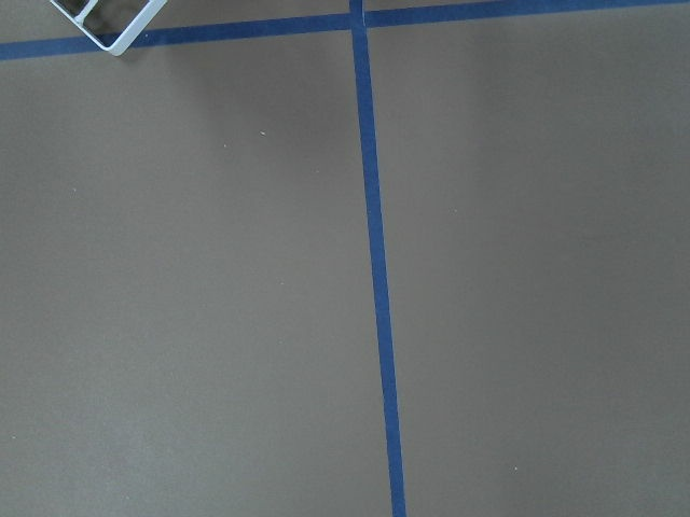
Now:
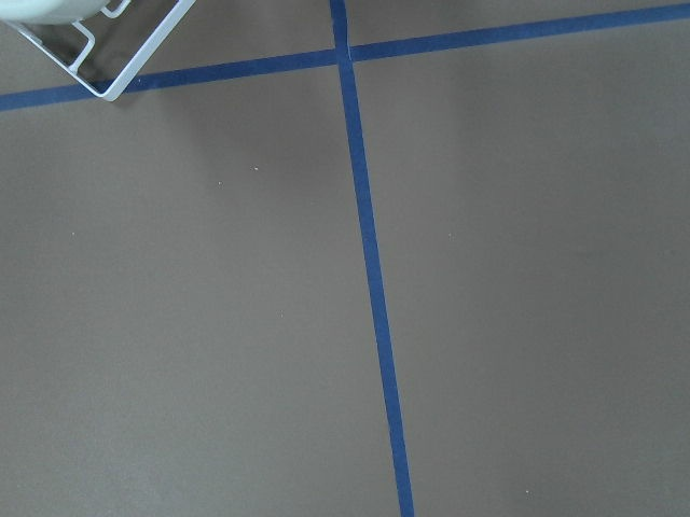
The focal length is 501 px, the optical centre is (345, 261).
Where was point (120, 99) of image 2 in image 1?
[126, 54]
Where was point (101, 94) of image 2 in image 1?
[107, 47]
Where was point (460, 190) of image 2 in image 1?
[469, 166]
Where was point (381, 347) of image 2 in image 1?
[379, 320]
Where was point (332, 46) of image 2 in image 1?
[347, 11]
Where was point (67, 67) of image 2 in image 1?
[73, 17]
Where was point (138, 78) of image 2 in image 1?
[145, 32]
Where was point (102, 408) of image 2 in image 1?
[100, 367]
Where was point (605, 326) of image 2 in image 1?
[603, 310]
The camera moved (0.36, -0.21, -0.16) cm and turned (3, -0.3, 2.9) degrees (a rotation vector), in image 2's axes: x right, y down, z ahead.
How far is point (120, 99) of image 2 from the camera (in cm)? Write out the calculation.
Same point in image 1: (126, 54)
Lens distortion: small
Without the rotation = (126, 54) rotated by (-3, 0.3, -2.9) degrees = (124, 95)
Disparity in x = 124 − 120 = 4 px, too small to triangulate
Depth by eye ≈ 32.0 cm
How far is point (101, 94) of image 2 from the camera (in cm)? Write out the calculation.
Same point in image 1: (107, 47)
Lens distortion: small
Without the rotation = (107, 47) rotated by (-3, 0.3, -2.9) degrees = (105, 90)
Disparity in x = 105 − 101 = 4 px, too small to triangulate
Depth by eye ≈ 30.9 cm
